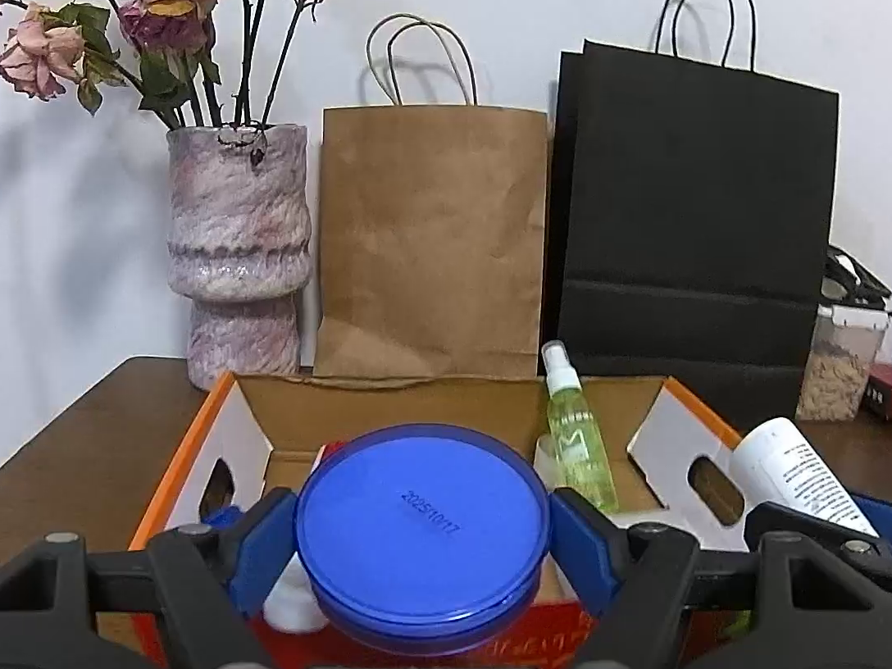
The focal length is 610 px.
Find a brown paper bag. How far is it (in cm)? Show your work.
Location: (430, 196)
Opposite edges: (320, 193), (545, 200)
Span in the image = sqrt((545 - 320)**2 + (200 - 193)**2) = 225 px
Real span ~ 20.7 cm
Distance from the camera = focal length * real span / span in the image = 610 * 20.7 / 225 = 56.1 cm
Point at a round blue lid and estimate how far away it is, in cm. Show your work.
Location: (421, 525)
Opposite edges: (297, 531), (548, 531)
Span in the image = 548 - 297 = 251 px
Real span ~ 6.0 cm
Distance from the camera = focal length * real span / span in the image = 610 * 6.0 / 251 = 14.6 cm
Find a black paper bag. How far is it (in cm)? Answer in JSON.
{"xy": [695, 174], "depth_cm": 46.5}
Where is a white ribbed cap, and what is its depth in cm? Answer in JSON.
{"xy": [562, 377], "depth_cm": 41.8}
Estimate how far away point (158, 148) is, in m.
0.578
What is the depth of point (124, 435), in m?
0.457
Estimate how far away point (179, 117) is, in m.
0.468
